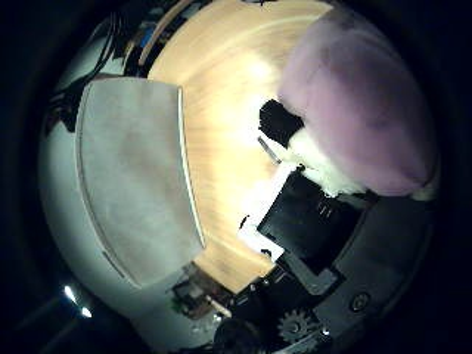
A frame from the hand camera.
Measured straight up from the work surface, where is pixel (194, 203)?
It's 0.000m up.
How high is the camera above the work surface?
It's 0.087m up.
